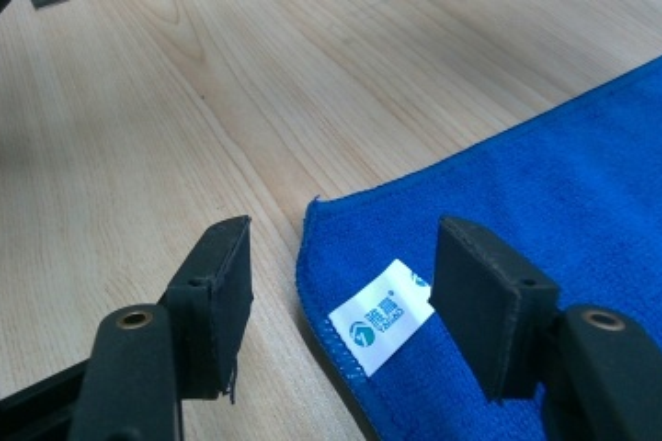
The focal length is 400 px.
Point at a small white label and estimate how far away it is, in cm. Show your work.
Pixel: (379, 316)
Edges: (360, 292), (407, 339)
Apparent span = √((407 - 360)² + (339 - 292)²) = 66 px
Actual span ≈ 2.1 cm
Depth = focal length × actual span / apparent span = 400 × 2.1 / 66 = 12.7 cm
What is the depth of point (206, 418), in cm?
11.5
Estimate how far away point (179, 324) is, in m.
0.07
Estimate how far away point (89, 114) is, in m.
0.19
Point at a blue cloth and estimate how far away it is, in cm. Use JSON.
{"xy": [580, 184], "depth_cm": 15.4}
